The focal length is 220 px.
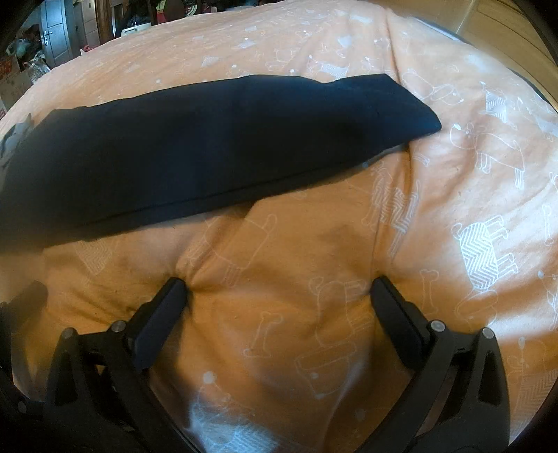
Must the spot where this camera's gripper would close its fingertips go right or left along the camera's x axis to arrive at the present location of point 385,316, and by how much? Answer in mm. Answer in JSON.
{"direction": "right", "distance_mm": 47}

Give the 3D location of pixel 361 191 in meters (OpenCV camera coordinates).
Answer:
(0.046, -0.023, 0.115)

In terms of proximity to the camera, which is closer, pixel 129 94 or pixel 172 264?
pixel 172 264

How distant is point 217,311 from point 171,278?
0.097 ft

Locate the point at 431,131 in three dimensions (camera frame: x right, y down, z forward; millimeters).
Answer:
(103, -68, 110)

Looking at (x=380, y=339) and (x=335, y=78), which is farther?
(x=335, y=78)

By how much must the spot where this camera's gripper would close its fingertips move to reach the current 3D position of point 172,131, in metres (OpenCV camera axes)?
(-0.076, -0.107, 0.002)

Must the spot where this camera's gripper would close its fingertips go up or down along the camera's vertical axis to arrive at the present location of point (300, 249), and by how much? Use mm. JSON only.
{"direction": "up", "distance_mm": 28}

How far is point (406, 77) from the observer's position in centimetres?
12.1

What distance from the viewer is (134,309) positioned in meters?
0.095

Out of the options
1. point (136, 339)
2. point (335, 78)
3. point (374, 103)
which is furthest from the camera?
point (335, 78)

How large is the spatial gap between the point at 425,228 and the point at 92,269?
0.637 feet

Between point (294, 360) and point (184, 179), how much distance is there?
0.372 ft

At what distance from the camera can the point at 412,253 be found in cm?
9.5

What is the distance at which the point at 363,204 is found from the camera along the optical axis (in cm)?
11.1

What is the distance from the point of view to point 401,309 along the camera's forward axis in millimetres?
76

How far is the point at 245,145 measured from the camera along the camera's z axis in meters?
0.124

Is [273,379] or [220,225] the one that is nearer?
[273,379]

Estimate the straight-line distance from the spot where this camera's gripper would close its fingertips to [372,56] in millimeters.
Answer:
258

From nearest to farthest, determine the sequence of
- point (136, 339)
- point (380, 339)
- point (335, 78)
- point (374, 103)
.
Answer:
point (136, 339), point (380, 339), point (374, 103), point (335, 78)

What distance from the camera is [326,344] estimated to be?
8.8 centimetres

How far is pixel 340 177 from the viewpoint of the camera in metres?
0.121

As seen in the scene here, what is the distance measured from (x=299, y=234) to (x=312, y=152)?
5.0 centimetres

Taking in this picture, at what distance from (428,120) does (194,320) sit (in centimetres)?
18.4

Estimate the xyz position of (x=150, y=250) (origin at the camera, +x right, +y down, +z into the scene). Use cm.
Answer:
(-7.1, 1.1, 10.8)

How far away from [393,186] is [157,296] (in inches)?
5.33

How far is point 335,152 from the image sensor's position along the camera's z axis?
0.121 metres
